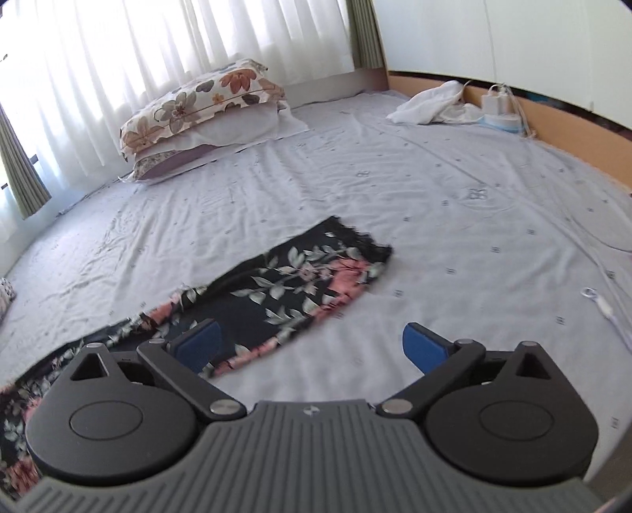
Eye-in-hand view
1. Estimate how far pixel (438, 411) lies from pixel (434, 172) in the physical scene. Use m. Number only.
0.62
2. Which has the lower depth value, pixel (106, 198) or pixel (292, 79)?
pixel (106, 198)
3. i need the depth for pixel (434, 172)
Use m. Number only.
0.58
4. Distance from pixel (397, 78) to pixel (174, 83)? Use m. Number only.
1.17
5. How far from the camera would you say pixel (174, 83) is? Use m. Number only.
1.26
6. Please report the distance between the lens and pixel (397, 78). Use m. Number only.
1.27
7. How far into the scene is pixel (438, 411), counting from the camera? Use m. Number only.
0.05
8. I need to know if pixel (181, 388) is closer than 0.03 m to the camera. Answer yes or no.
No
